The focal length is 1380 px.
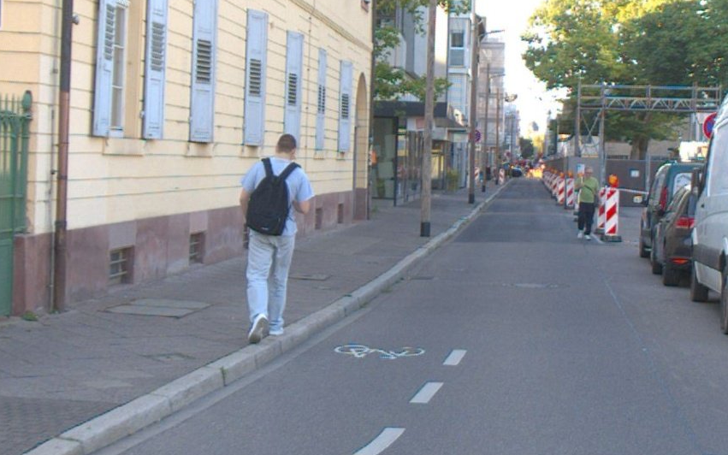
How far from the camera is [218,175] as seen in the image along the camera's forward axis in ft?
65.4

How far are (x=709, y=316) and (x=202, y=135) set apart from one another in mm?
7133

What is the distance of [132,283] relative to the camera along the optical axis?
15.6 metres

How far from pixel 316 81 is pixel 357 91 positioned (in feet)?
21.3

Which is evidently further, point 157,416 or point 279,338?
point 279,338

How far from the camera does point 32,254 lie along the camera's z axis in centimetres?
1250

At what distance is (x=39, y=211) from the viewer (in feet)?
41.8

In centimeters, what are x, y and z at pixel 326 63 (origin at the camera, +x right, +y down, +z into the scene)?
(-82, -338, 2986)

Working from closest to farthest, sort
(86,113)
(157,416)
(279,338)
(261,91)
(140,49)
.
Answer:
(157,416) < (279,338) < (86,113) < (140,49) < (261,91)

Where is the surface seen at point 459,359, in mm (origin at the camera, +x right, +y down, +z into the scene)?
(770, 1012, 11202)

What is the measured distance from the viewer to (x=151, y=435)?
25.4ft

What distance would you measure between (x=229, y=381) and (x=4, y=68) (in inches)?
167

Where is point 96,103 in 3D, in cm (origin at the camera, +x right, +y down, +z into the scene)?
(-274, -121, 1413)

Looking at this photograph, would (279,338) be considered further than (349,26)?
No

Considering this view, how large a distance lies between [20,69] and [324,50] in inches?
677

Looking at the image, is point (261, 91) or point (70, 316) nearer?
point (70, 316)

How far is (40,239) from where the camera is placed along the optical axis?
12.7m

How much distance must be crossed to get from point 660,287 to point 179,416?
11233 mm

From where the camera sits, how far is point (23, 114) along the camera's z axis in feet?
40.9

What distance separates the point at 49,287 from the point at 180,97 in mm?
5150

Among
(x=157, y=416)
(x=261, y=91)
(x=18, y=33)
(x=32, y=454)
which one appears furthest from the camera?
(x=261, y=91)

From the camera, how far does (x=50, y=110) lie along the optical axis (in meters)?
12.9

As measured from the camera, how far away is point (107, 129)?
47.4 ft
